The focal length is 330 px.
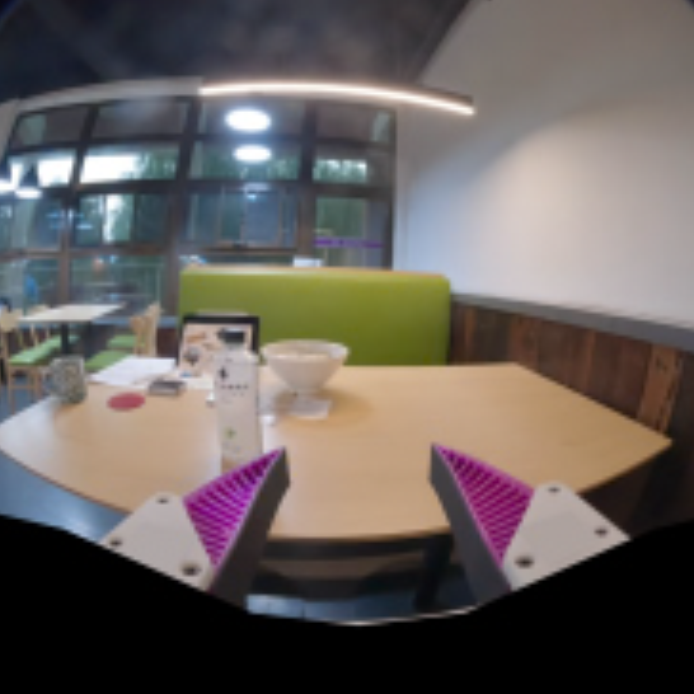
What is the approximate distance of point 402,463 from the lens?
48.3 centimetres

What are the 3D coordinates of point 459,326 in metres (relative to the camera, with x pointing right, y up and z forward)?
(0.527, 0.094, 1.502)

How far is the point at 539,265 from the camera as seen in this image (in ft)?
3.810

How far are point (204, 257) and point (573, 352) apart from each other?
3138mm

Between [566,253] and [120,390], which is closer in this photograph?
[120,390]

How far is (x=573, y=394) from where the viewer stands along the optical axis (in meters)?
0.734

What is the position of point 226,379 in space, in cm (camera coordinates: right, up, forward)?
(-17.4, -4.9, 46.1)

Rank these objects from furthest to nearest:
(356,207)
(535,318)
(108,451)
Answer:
(356,207)
(535,318)
(108,451)

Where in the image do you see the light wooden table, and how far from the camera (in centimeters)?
(371, 451), 51.8 centimeters

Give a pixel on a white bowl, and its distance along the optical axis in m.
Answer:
[306, 371], 0.699 m

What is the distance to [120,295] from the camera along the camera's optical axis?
286.0 cm

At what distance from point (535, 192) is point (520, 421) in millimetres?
1046

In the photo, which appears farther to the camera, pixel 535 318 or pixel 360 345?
pixel 360 345

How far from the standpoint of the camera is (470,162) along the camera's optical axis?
64.31 inches

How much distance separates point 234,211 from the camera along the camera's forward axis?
116.48 inches

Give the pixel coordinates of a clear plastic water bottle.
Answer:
(238, 409)

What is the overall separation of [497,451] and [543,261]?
0.981 meters

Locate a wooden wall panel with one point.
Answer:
(638, 375)

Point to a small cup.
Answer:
[70, 383]

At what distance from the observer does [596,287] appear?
2.834 ft

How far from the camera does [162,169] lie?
2.674 meters

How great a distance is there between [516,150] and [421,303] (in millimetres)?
896
